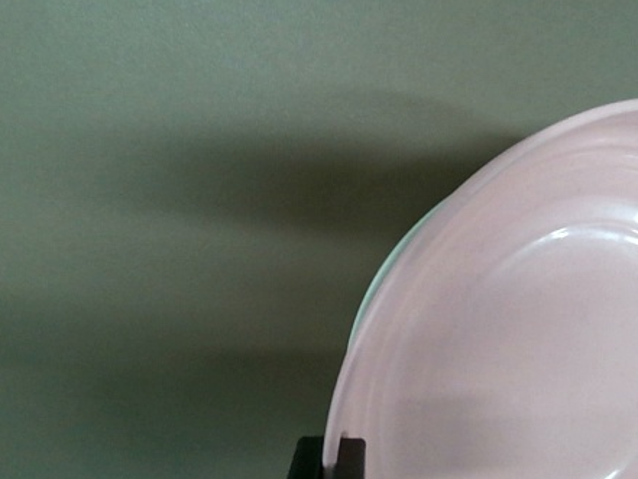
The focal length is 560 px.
How far is it from point (38, 187) over to point (394, 94) in centimeters? A rough figure will do. Don't use digits.
fourteen centimetres
What's the depth of point (116, 437) in this frame in centimeters? A rough figure will do. Don't use digits.
twenty-six centimetres
Depth of point (203, 233) from the viewer in centimeters? A rough figure will do. Don't use digits.
twenty-four centimetres
In the actual world, point (75, 372) is how far from point (203, 233) in centimeters? A rough figure will do. Don't use digits.
eight centimetres
Depth to point (75, 372), please. (in centimeters) A rough figure will do. Don't use digits.
twenty-five centimetres
Checking: how far is point (394, 94) from my camera right now in centimeters? A rough figure will do. Don't use digits.
twenty-three centimetres
